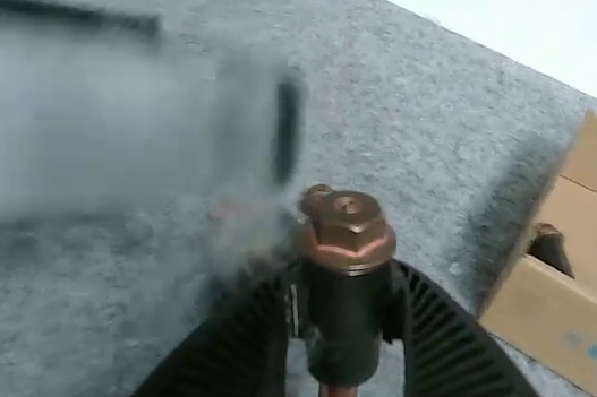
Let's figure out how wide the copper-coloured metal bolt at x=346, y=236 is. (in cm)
1.9 centimeters.
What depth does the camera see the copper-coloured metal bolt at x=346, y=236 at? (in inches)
3.8 inches.
